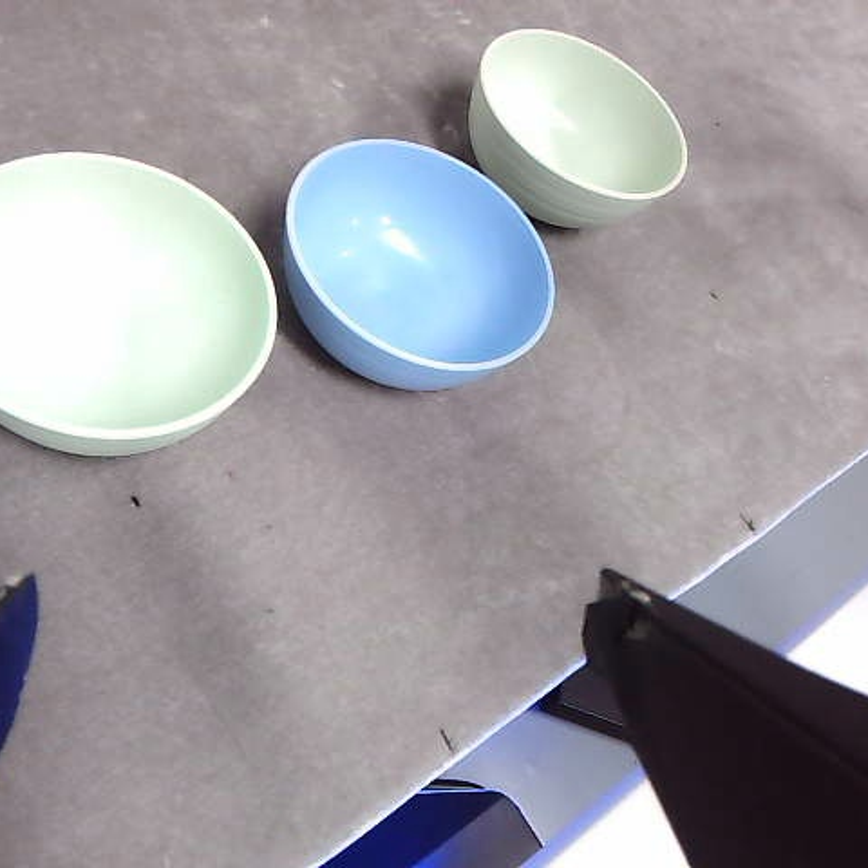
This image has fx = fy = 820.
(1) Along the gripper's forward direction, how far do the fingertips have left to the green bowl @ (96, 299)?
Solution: About 0.264 metres
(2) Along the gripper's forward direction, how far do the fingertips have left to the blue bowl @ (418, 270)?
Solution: About 0.339 metres
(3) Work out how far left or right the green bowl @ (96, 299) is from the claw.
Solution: Left: 0.102 metres
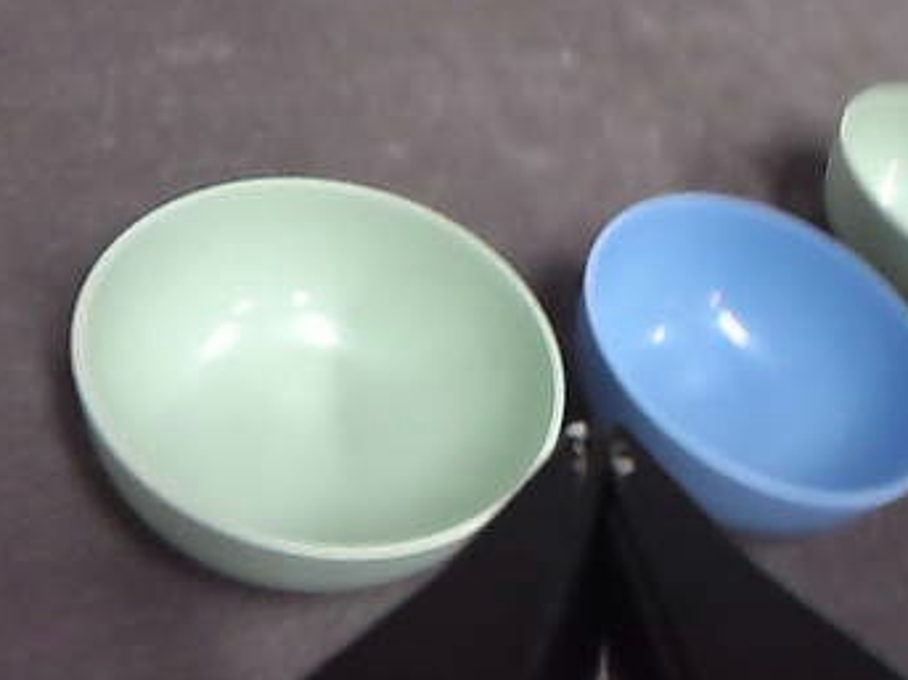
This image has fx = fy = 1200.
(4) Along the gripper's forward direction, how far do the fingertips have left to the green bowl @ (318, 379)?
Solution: About 0.240 metres
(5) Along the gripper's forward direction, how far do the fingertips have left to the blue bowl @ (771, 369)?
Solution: About 0.309 metres
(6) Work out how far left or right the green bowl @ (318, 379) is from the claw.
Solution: Left: 0.093 metres
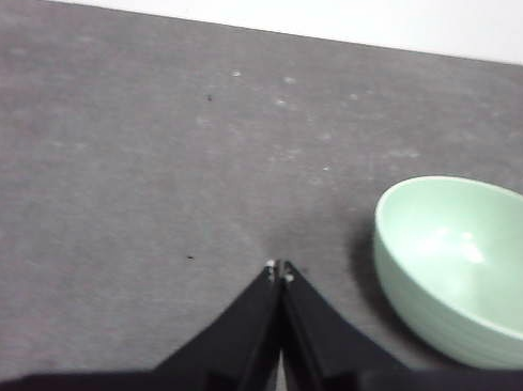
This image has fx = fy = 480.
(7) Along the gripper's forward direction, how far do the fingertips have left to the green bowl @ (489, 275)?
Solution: About 0.172 metres
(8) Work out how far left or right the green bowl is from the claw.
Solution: Right: 0.142 metres
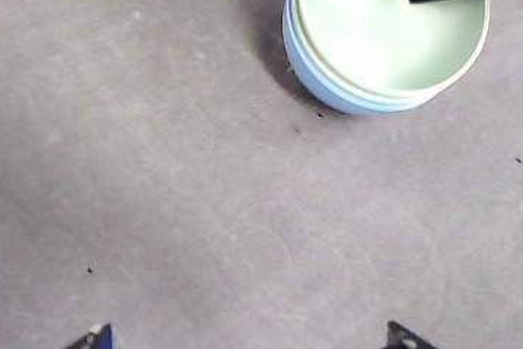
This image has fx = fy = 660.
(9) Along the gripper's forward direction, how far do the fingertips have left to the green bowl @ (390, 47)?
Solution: About 0.420 metres
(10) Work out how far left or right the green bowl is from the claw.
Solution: Right: 0.112 metres
